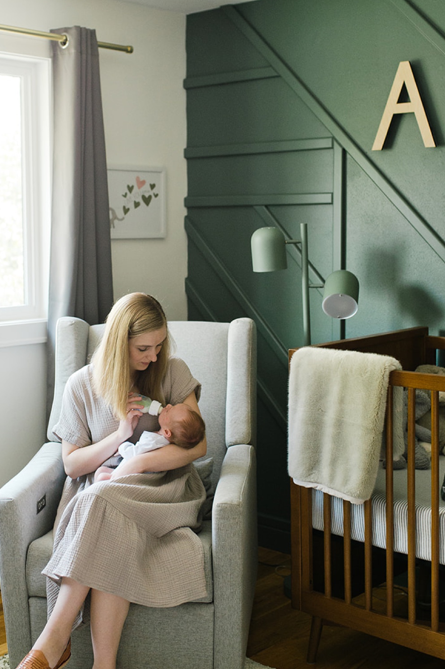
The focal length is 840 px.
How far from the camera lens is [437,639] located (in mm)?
2349

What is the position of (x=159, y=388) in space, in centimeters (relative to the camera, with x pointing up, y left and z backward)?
(-16, 19, -260)

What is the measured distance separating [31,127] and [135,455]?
1461 millimetres

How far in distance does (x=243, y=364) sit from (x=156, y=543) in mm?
715

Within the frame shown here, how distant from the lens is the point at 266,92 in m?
3.46

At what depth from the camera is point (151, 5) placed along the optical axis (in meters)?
3.48

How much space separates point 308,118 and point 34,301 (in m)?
1.31

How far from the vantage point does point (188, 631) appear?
7.72 feet

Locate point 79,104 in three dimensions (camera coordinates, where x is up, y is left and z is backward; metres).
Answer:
(0.87, 0.54, -3.13)

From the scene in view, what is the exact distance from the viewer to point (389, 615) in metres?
2.46

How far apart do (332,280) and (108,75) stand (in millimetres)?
1284

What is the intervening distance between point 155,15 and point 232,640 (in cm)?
252

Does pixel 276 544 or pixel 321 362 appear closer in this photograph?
pixel 321 362

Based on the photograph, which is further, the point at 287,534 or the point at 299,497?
the point at 287,534

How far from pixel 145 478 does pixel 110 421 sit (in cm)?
23

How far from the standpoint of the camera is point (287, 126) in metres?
3.41

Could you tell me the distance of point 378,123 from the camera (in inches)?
124

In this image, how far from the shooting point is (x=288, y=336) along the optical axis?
352 cm

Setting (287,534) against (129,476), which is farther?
(287,534)

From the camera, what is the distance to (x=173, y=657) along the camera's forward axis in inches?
93.4

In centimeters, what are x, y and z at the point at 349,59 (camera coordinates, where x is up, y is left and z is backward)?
(104, -48, -319)
